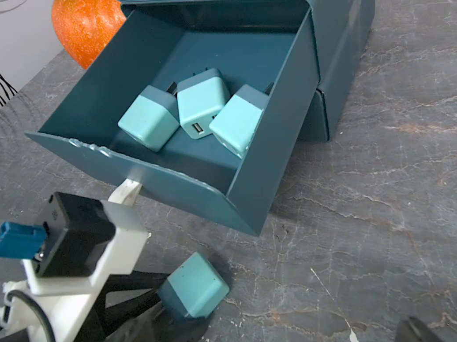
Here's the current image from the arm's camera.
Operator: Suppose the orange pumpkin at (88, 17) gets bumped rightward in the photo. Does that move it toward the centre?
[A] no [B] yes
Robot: [B] yes
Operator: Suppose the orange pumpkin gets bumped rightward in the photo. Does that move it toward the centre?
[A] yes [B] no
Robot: [A] yes
